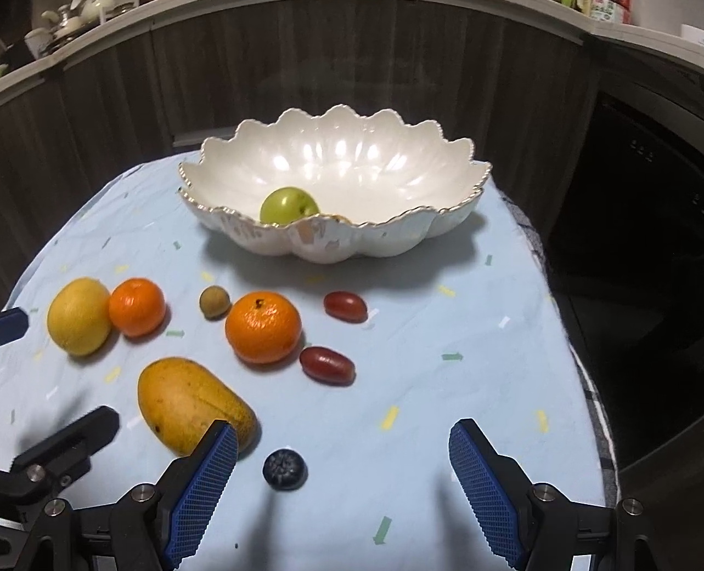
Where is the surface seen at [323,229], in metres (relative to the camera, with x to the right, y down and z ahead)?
(-0.017, -0.034, 0.202)

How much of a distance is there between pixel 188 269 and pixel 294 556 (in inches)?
9.34

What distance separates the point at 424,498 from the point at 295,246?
17.3 cm

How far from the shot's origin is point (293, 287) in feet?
0.832

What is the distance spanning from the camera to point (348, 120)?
395 millimetres

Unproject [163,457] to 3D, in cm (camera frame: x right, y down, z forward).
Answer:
(-10.7, 9.4, 15.0)

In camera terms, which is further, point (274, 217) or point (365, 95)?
point (365, 95)

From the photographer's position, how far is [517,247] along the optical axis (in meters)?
0.286

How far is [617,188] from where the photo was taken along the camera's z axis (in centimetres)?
47.3

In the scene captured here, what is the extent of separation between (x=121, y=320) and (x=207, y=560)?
0.547 ft

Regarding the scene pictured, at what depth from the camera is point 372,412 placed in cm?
18.0

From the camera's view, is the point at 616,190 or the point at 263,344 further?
the point at 616,190

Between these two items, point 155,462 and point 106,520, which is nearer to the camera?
point 106,520

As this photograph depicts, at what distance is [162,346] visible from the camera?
0.211 metres

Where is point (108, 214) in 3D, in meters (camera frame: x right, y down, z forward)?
(-0.305, -0.102, 0.343)

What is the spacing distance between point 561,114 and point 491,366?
2.292 ft

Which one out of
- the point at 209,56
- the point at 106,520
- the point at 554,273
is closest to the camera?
the point at 106,520

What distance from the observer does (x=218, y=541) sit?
0.121 m

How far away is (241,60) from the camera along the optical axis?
595 mm

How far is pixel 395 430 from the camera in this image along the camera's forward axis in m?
0.171

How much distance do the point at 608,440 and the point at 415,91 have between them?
2.268 ft

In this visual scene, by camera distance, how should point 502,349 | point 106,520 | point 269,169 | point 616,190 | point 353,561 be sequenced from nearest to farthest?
point 106,520 < point 353,561 < point 502,349 < point 269,169 < point 616,190

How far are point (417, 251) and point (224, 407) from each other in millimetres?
198
